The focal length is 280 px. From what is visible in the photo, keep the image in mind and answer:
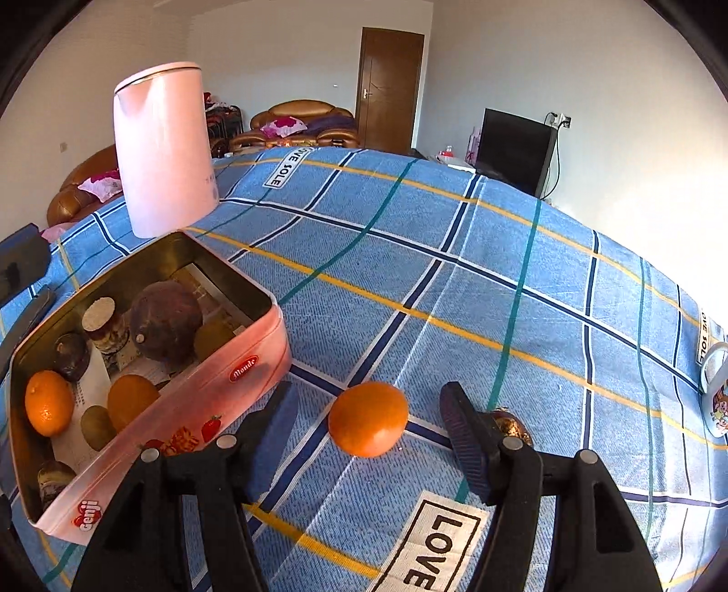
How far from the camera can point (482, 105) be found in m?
1.786

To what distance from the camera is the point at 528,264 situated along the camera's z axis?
9.19 inches

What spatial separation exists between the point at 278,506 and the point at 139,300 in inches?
5.26

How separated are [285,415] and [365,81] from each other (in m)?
4.411

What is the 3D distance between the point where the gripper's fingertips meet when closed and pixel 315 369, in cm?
4.4

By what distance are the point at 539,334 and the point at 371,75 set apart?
4358 mm

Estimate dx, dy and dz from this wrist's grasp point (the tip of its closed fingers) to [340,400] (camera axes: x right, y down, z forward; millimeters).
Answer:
(-13, 2, -9)

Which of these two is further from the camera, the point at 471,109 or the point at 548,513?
the point at 471,109

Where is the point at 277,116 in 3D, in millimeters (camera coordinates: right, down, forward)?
(-1144, -2509, 2773)

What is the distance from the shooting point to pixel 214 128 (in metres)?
2.631

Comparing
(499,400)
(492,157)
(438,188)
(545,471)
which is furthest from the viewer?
(492,157)

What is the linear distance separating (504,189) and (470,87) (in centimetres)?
272.5

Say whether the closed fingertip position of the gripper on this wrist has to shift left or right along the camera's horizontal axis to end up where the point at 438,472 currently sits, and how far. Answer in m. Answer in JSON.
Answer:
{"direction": "right", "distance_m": 0.034}

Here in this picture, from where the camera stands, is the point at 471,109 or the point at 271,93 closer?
the point at 471,109

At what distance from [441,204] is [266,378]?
0.778 feet

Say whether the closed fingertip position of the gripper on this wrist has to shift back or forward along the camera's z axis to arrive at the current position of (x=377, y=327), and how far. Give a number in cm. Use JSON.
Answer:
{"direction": "forward", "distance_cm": 5.7}

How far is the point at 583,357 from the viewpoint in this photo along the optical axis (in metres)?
0.175

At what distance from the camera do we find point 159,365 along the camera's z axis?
5.76 inches

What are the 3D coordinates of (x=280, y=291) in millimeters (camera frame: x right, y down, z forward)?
(-65, -17, 205)

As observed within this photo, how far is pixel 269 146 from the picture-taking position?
7.583 feet

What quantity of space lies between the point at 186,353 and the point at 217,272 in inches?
2.52

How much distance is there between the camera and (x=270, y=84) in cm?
276.5

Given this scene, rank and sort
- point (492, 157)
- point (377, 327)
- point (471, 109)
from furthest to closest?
point (471, 109) > point (492, 157) > point (377, 327)

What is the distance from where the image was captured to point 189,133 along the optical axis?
228mm

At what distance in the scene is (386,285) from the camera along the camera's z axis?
0.719ft

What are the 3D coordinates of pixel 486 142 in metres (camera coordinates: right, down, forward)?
(0.828, -1.189, 1.547)

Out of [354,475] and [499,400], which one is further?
[499,400]
